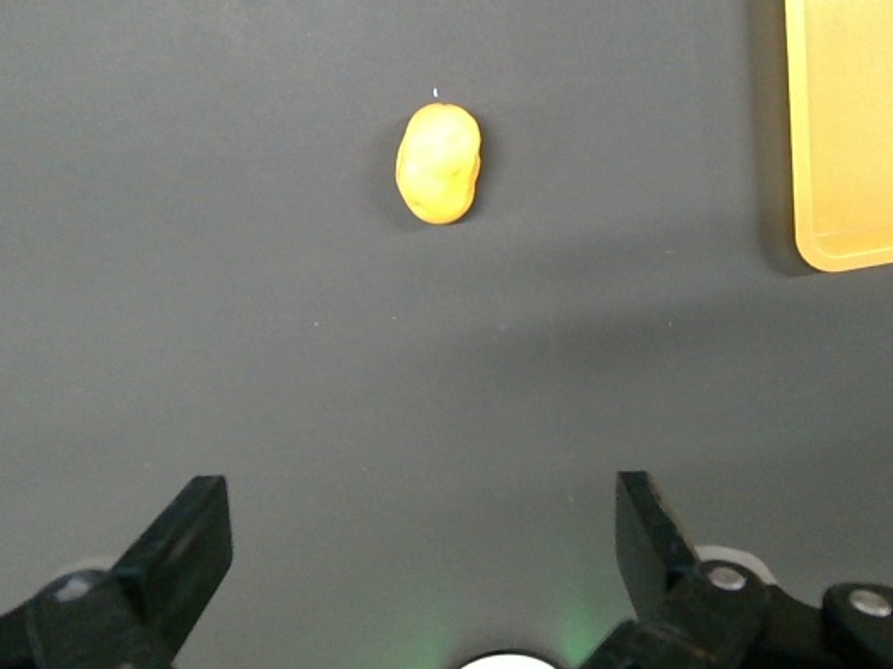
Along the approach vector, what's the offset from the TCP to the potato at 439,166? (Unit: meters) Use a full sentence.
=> To be level with the potato at 439,166, the gripper must still advance 0.330 meters.
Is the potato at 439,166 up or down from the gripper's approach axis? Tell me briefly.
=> You'd move up.
